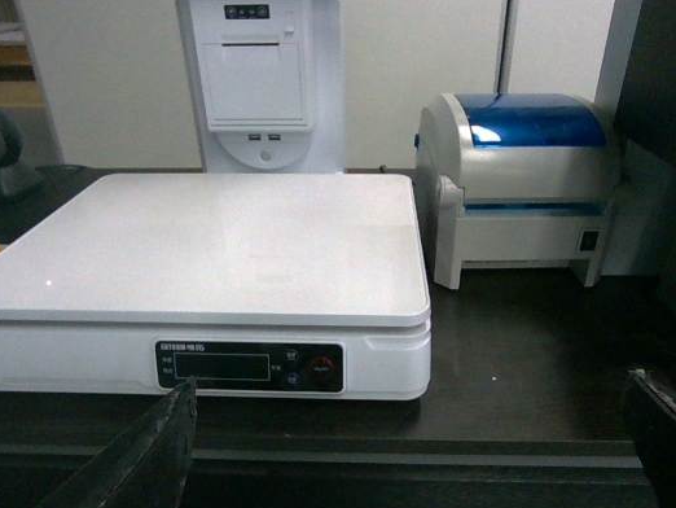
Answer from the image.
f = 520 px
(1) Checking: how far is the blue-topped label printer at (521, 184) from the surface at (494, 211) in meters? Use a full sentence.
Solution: The direct distance between the blue-topped label printer at (521, 184) and the surface at (494, 211) works out to 0.036 metres.
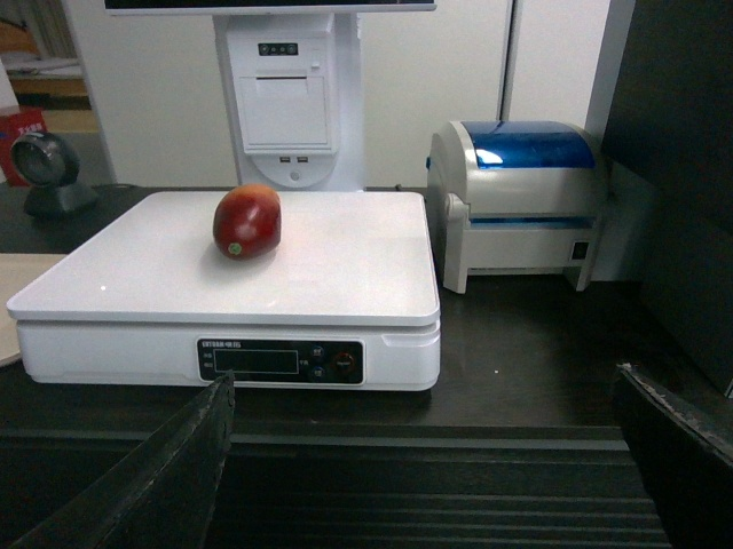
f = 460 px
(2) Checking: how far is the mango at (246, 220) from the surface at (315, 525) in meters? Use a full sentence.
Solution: The direct distance between the mango at (246, 220) and the surface at (315, 525) works out to 0.287 metres.
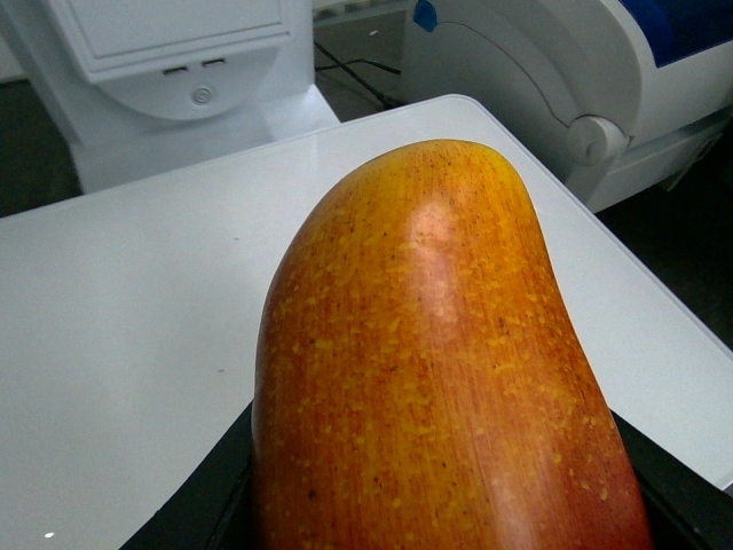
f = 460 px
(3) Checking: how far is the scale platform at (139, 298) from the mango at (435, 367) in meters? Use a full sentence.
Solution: The direct distance between the scale platform at (139, 298) and the mango at (435, 367) works out to 0.199 metres.
